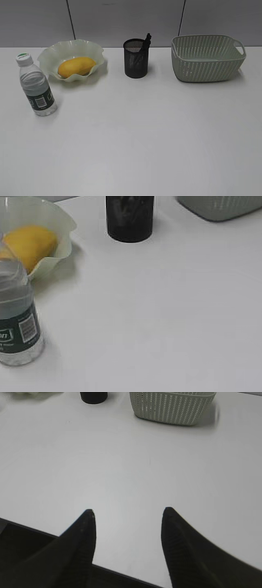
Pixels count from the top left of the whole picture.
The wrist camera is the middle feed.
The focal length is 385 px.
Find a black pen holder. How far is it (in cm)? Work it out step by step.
Location: (129, 206)
Opposite edges: (106, 205), (153, 205)
Apparent size = 153 - 106 = 47 px
Physical size ≈ 7.4 cm
Depth = focal length * physical size / apparent size = 385 * 7.4 / 47 = 60.6 cm
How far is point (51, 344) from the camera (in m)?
0.48
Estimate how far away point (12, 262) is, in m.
0.37
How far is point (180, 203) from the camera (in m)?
0.73
